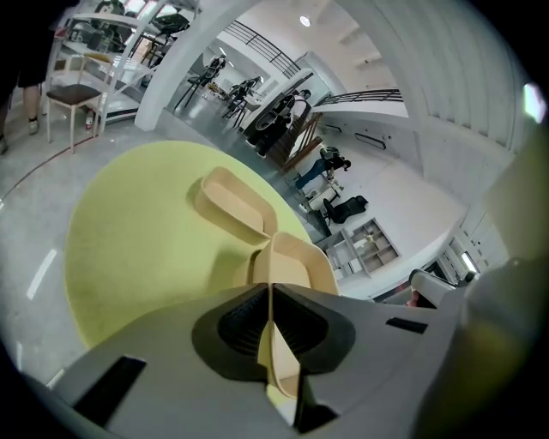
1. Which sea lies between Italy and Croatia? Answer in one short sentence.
The Adriatic Sea lies between Italy and Croatia.
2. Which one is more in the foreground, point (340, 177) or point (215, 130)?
Should be point (215, 130).
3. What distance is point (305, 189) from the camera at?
The camera is 3.42 m from point (305, 189).
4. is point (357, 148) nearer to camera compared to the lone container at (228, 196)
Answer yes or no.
No
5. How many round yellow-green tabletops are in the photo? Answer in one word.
One
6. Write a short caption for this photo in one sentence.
A gripper reaches over a round table with beige containers in a bright, busy indoor space.
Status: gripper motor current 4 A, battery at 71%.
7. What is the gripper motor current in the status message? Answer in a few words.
4 A
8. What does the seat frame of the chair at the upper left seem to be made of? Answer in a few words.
Metal, by the look of it
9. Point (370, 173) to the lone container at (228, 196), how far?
The distance is about 3.58 m.
